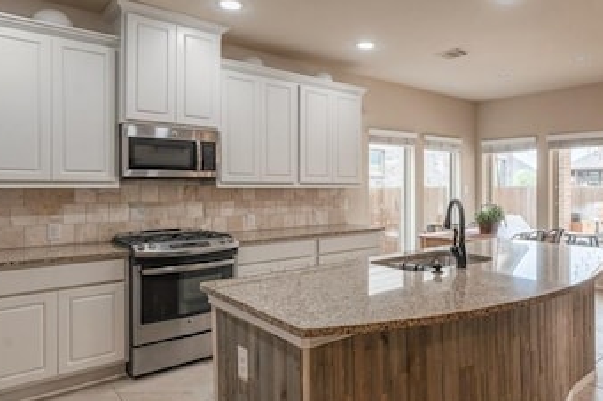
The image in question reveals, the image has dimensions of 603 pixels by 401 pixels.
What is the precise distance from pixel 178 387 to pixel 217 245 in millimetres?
975

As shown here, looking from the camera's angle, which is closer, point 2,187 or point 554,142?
point 2,187

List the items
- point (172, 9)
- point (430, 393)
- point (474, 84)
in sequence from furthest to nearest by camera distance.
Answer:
point (474, 84) → point (172, 9) → point (430, 393)

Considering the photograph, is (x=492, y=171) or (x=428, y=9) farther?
(x=492, y=171)

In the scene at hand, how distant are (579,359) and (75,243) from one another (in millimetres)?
3596

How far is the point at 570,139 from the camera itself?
18.6ft

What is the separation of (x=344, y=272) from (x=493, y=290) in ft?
2.50

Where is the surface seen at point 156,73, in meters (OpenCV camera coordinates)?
(-1.05, -0.97, 3.69)

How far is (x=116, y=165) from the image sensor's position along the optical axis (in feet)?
12.0

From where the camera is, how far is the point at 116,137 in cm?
364

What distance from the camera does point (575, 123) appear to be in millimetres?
5577

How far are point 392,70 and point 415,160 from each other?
1.38 metres

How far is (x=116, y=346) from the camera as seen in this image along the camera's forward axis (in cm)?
344

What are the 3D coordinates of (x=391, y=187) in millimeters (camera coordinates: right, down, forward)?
(1189, -180, 5914)

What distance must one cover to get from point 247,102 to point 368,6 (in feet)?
4.67

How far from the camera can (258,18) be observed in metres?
3.78

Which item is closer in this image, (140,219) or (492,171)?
(140,219)

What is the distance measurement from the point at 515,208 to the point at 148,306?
16.9 feet

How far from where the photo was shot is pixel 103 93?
11.7 feet

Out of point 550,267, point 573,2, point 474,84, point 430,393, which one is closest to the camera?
point 430,393

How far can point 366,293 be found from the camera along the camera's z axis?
1887 mm

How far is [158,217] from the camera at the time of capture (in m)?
4.12

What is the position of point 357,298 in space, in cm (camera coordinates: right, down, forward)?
(23, 38, 181)
